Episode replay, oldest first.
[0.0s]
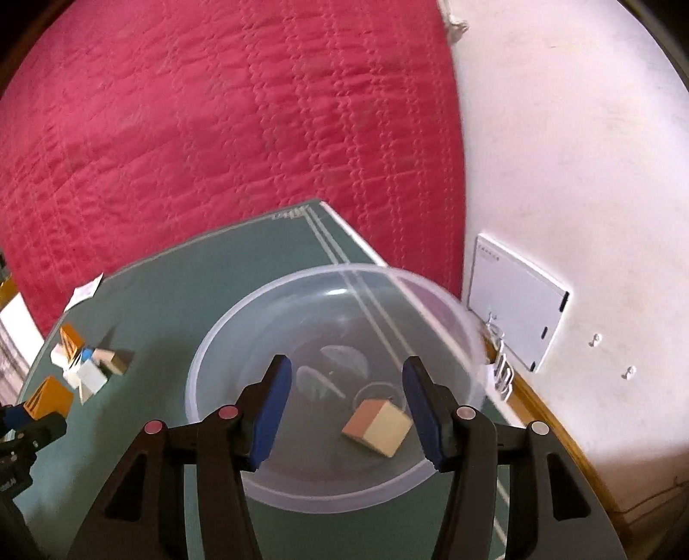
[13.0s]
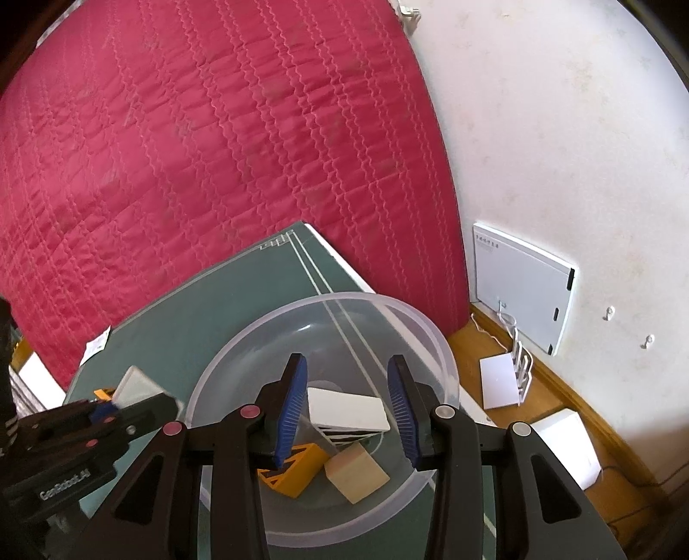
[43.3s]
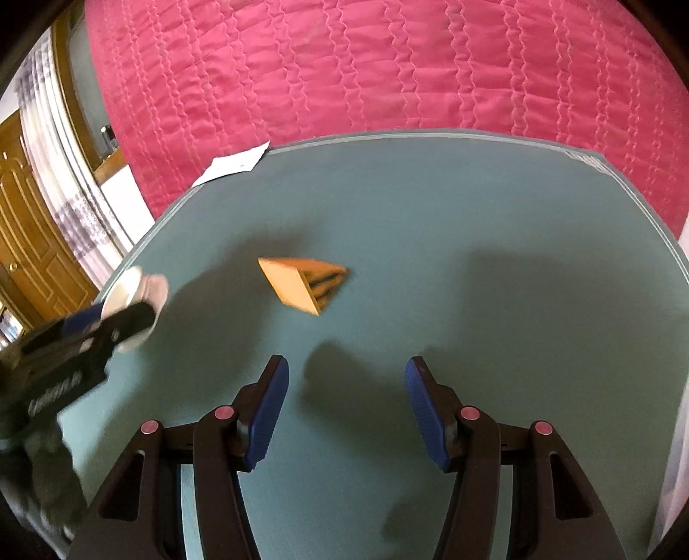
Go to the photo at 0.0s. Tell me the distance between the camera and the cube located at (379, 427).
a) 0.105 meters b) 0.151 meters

b

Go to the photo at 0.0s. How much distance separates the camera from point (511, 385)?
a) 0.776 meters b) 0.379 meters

a

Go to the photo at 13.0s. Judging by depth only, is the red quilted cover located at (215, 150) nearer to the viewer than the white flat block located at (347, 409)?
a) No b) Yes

a

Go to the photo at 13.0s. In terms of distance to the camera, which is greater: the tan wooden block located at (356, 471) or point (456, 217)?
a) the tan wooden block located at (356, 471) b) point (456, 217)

b

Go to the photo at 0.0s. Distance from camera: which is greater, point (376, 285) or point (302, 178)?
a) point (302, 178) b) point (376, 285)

a

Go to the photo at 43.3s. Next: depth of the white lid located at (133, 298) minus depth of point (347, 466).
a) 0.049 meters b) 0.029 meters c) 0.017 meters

b

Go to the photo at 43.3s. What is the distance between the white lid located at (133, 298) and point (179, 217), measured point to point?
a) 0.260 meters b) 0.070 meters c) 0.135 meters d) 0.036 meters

a

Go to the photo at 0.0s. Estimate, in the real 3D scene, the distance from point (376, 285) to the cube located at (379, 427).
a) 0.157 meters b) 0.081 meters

a

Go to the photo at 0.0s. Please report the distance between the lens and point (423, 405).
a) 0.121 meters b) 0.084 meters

b

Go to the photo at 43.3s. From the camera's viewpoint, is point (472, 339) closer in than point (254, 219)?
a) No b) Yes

b

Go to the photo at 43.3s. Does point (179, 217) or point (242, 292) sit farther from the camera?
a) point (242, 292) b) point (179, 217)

b

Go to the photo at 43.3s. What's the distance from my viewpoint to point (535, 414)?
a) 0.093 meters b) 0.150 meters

a

